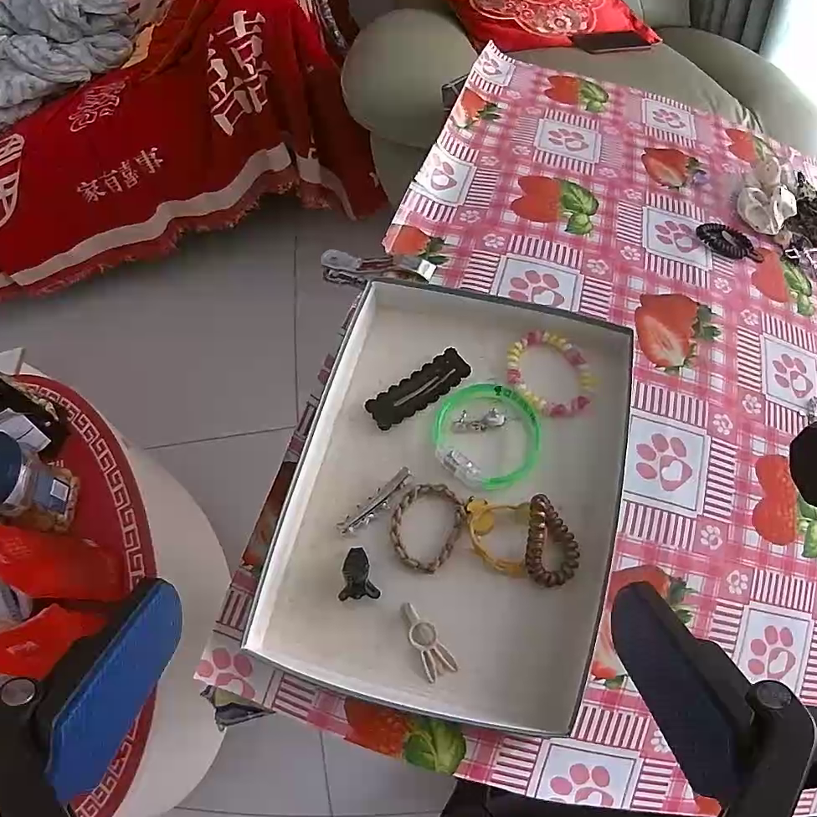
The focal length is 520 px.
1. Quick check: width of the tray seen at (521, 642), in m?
~0.219 m.
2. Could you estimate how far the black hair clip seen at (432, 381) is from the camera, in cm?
~38.3 cm.
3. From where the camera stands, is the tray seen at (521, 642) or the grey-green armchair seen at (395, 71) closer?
The tray.
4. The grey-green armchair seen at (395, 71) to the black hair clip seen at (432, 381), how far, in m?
~0.628 m.
